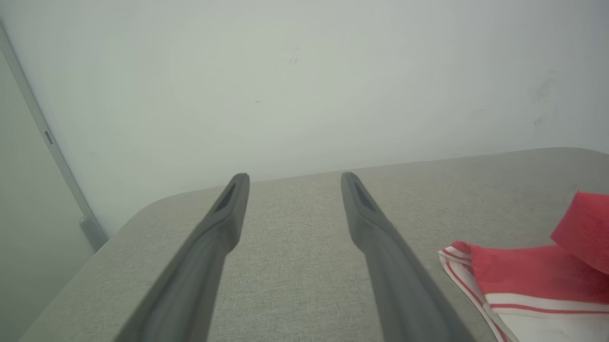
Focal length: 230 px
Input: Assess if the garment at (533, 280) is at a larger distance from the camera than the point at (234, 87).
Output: no
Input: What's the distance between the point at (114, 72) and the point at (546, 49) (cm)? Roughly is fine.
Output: 119 centimeters
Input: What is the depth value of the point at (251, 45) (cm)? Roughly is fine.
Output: 59 centimeters
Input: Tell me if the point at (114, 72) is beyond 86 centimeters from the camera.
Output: no
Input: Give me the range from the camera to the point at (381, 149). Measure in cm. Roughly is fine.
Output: 71 centimeters
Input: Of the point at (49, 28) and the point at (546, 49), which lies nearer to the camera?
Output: the point at (49, 28)
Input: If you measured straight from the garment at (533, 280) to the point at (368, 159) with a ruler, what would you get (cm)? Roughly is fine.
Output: 51 centimeters
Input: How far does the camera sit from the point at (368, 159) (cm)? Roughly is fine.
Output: 72 centimeters
